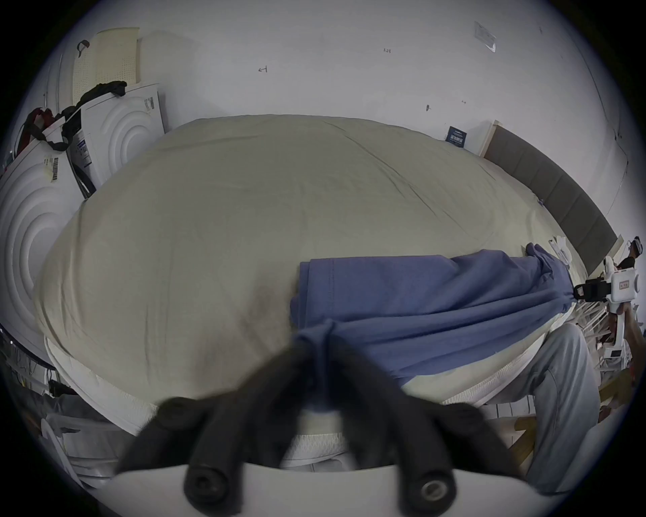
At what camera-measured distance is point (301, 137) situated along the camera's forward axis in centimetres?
46.0

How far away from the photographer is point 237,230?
216mm

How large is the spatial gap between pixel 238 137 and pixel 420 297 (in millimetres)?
578

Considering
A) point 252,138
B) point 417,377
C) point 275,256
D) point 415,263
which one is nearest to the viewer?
point 417,377

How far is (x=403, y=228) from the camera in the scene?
252 millimetres

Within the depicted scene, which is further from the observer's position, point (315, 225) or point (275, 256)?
point (315, 225)

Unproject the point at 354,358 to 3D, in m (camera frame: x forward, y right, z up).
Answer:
(0.080, 0.014, -0.046)

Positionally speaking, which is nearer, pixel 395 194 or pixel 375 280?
pixel 375 280

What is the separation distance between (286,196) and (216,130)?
1.786ft

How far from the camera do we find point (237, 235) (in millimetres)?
211

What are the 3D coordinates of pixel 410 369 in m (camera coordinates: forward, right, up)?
(0.122, 0.067, -0.085)

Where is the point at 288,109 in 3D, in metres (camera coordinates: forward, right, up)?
(0.819, -0.191, 0.814)

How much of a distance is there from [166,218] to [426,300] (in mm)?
346

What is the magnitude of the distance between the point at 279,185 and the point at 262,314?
0.681 ft

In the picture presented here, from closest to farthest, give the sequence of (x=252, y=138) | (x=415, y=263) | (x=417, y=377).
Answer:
(x=417, y=377), (x=415, y=263), (x=252, y=138)

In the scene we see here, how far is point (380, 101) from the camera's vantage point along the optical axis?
0.807m

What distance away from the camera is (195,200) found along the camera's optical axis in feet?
0.812

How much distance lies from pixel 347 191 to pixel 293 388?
28.2 centimetres

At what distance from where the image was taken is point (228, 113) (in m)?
0.775

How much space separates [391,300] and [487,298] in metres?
0.113

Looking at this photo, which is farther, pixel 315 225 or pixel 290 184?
pixel 290 184

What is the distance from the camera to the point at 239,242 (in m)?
0.205

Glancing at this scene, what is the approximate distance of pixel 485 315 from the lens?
137 millimetres
